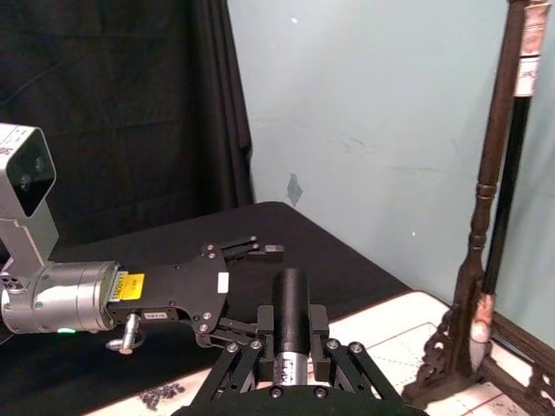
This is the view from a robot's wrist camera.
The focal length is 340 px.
### In this photo, does pixel (x=376, y=31) lie less than 23 centimeters from the point the shot was taken from? (Y/N)
N

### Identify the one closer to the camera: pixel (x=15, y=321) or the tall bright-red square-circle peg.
This photo doesn't show any tall bright-red square-circle peg.

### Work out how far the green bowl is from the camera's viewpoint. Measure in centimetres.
I can't tell, because I don't see any green bowl.

### farther from camera: the yellow label or pixel (x=33, y=211)?
the yellow label

### Find the held marker. Give the pixel, then the depth in centimetres.
(x=292, y=299), 15.2 centimeters

